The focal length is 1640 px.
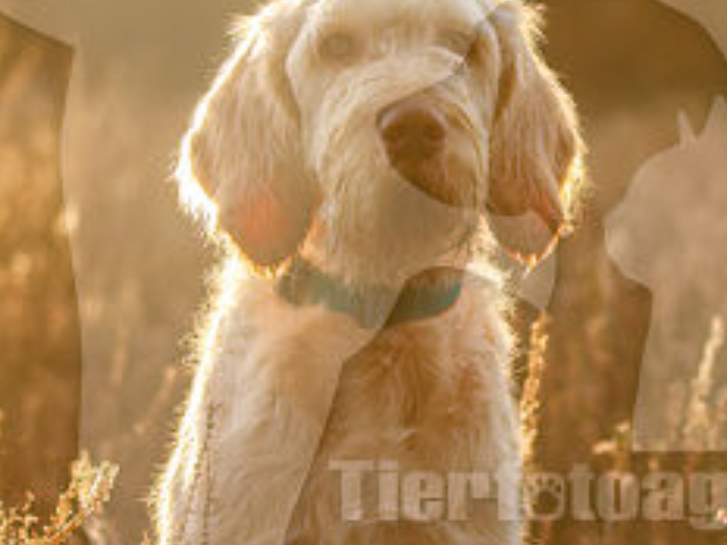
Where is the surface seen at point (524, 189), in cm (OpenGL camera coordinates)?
(34, 17, -343)

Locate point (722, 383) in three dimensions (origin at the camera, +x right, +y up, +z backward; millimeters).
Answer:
(1013, -315, -4554)

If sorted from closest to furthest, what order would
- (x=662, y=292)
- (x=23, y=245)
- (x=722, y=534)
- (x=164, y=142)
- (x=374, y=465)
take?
(x=374, y=465) → (x=722, y=534) → (x=662, y=292) → (x=23, y=245) → (x=164, y=142)

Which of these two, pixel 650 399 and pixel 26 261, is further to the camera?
pixel 26 261

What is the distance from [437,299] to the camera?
10.3 feet

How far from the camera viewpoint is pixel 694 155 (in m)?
7.73

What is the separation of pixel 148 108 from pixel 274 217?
6275 millimetres

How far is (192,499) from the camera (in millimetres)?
2939

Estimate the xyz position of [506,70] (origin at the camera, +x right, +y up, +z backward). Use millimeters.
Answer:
(302, 428, -3470)

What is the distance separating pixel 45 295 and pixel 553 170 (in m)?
2.79

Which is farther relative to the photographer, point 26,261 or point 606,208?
point 606,208

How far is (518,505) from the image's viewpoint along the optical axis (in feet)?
10.3

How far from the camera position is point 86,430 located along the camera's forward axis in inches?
173

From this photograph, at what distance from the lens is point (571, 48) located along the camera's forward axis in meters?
12.2

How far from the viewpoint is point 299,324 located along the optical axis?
3.12 m

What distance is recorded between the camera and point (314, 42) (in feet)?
10.7

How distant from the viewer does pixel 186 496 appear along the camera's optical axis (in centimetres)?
301

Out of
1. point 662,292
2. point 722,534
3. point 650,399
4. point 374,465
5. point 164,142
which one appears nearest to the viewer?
point 374,465

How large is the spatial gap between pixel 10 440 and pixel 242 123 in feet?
4.55

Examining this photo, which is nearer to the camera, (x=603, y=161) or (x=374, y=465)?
(x=374, y=465)

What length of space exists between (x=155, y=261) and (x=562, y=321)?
69.3 inches

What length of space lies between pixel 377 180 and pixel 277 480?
1.89 feet

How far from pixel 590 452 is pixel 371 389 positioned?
1253mm
